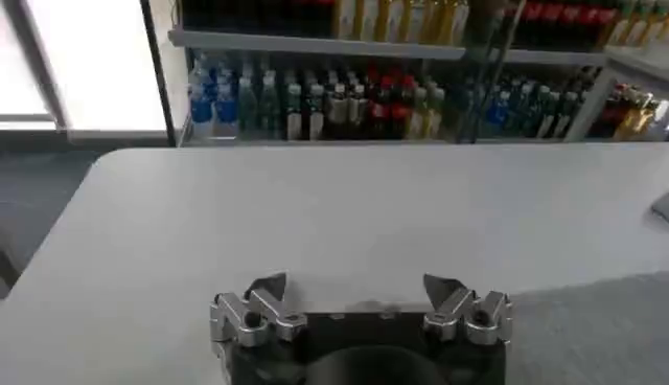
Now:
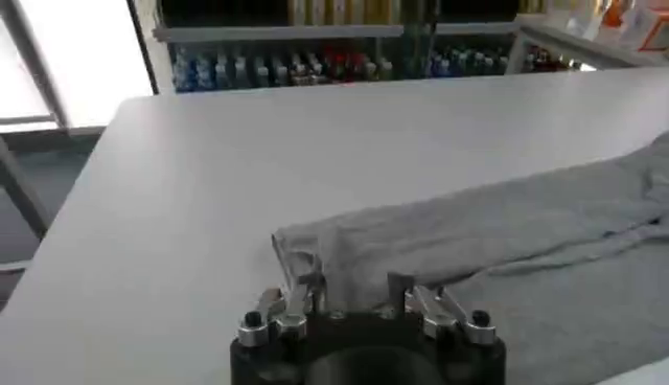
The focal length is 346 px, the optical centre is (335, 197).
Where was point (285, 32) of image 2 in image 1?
[326, 46]
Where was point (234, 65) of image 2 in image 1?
[262, 79]
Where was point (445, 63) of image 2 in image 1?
[506, 94]
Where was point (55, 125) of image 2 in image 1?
[53, 125]
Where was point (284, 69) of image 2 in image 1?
[320, 88]
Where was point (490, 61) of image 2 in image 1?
[556, 96]
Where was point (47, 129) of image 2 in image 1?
[43, 129]
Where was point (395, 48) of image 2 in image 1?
[449, 73]
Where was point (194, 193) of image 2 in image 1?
out of view
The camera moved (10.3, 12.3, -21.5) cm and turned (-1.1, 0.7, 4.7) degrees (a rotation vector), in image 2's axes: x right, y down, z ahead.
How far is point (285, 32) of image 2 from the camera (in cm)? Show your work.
Match in image 1: (326, 46)
Lens distortion: small
Without the rotation = (326, 46) rotated by (1.1, -0.7, -4.7) degrees = (309, 39)
Shift in x = 309 - 285 = 24 px
Pixels from centre = 309 - 335 = -26 px
Depth = (focal length * move right - pixels from centre * move ahead) / shift = (346 * 10.3 - (-26) * (-21.5)) / 24 = (3563.8 - 559) / 24 = 3004.8 / 24 = 125.2 cm
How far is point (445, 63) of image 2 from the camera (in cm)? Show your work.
Match in image 1: (506, 94)
Lens distortion: small
Without the rotation = (506, 94) rotated by (1.1, -0.7, -4.7) degrees = (493, 74)
Shift in x = 493 - 445 = 48 px
Pixels from centre = 493 - 335 = 158 px
Depth = (focal length * move right - pixels from centre * move ahead) / shift = (346 * 10.3 - 158 * (-21.5)) / 48 = (3563.8 - (-3397)) / 48 = 6960.8 / 48 = 145.0 cm
